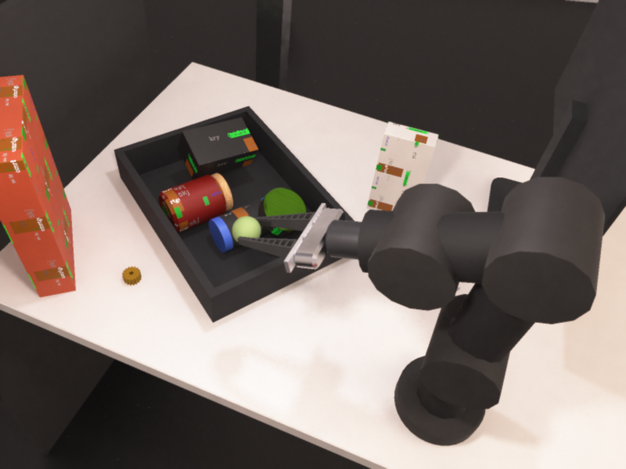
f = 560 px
Looking at this photo, what's the depth of the surface at (207, 252)? (Unit: cm) Reply in plain English.
103.0 centimetres or so.
I'd like to know which is nearer the camera: the jar at pixel (196, 202) or the box at pixel (33, 194). Reply in plain English.
The box sits closer.
Can you tell how far the surface at (109, 293) is from the camera? (Unit: cm) Reply in plain English.
Estimated at 95.8 centimetres.
I want to know how far the surface at (165, 467) is from the camera. (Unit: cm) Reply in plain English.
167.6 centimetres or so.
Depth of the surface at (545, 348) from the viewer? (Unit: cm) Reply in plain English.
About 96.5 centimetres.
Which one's nearer, the surface at (455, 303) or the surface at (183, 133)? Reply in plain English.
The surface at (455, 303), I think.
